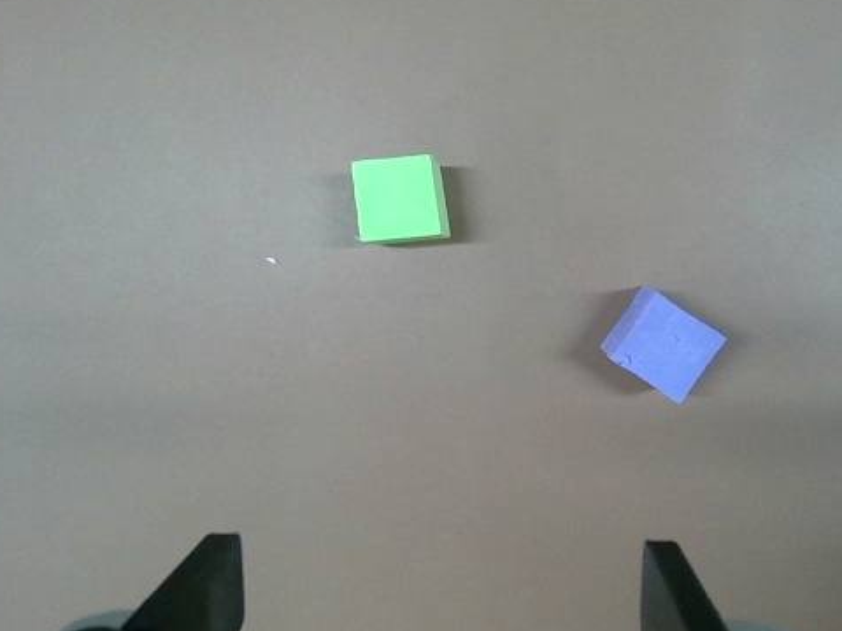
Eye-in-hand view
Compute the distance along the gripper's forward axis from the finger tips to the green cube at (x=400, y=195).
Approximately 34.2 centimeters.
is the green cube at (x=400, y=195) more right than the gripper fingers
No.
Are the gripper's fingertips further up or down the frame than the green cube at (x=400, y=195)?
Down.
